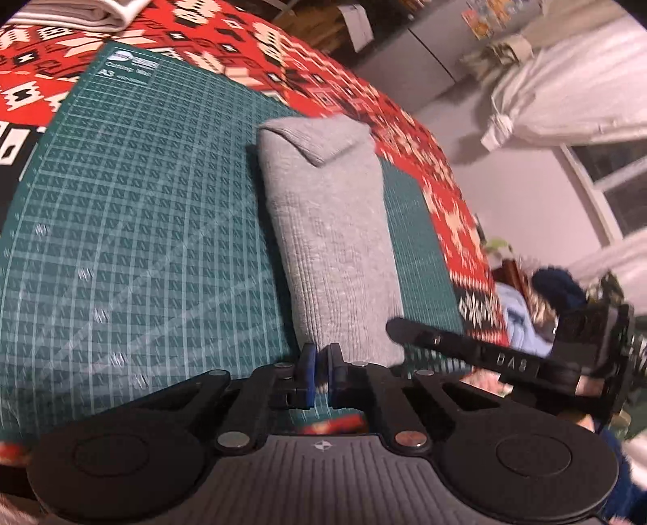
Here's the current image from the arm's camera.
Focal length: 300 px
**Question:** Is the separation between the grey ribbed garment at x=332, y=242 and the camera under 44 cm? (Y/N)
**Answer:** Y

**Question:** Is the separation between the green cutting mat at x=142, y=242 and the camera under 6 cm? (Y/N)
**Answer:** N

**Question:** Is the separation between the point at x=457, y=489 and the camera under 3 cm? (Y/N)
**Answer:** N

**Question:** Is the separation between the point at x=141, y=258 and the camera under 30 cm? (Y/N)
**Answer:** Y

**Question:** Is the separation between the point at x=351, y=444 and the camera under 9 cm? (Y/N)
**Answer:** Y

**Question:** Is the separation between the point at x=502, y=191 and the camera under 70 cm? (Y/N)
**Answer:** N

